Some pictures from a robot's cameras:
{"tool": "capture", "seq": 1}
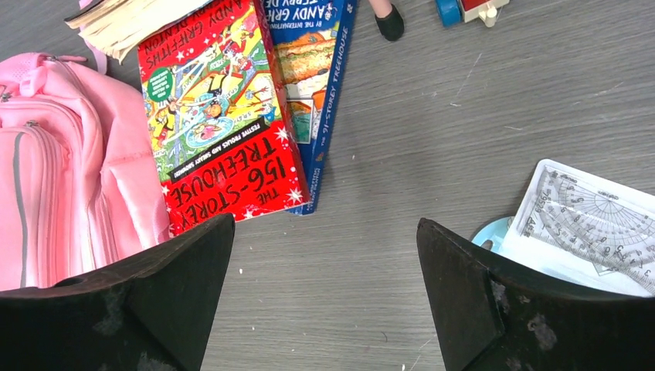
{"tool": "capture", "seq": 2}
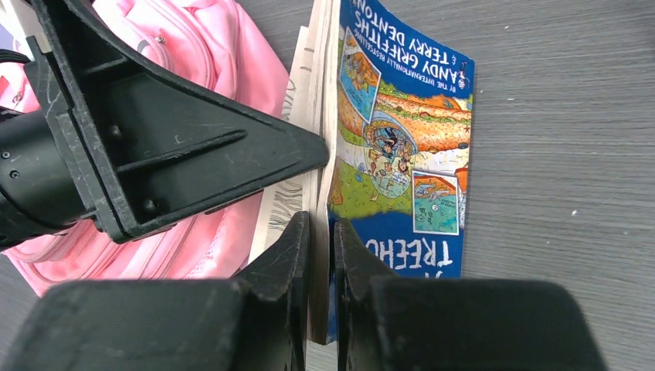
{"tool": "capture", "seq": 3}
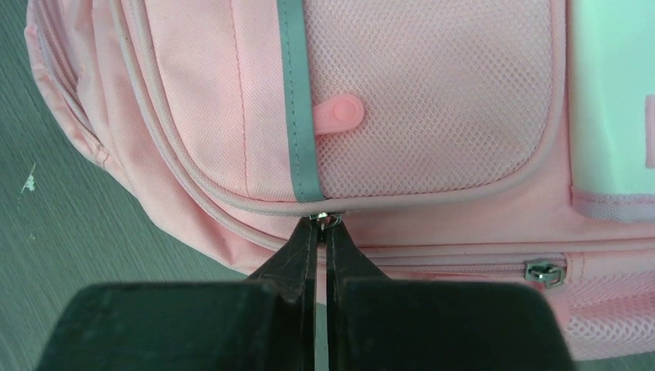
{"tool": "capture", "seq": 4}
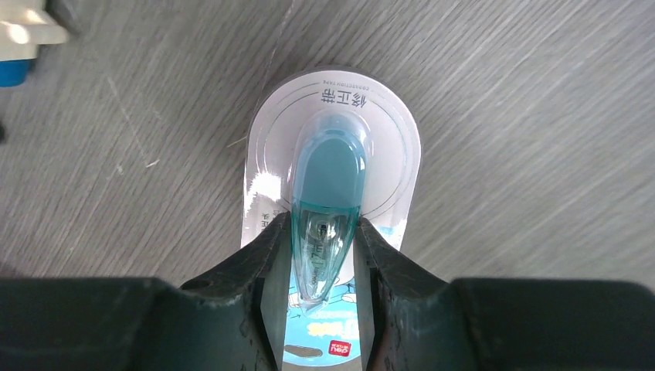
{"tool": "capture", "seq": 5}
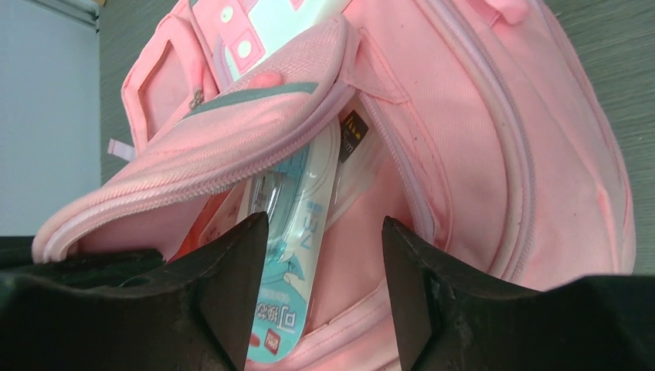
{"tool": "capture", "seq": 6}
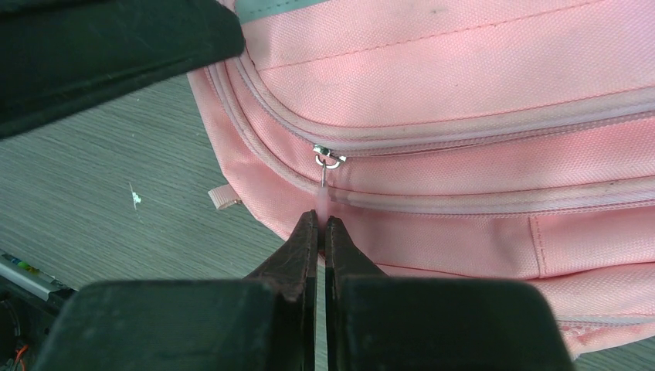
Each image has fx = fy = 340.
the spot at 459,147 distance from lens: 12.4 centimetres.
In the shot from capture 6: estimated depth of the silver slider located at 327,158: 13.9 centimetres.
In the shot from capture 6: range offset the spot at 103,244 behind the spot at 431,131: 17.1 centimetres.
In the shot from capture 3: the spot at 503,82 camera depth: 11.5 centimetres.
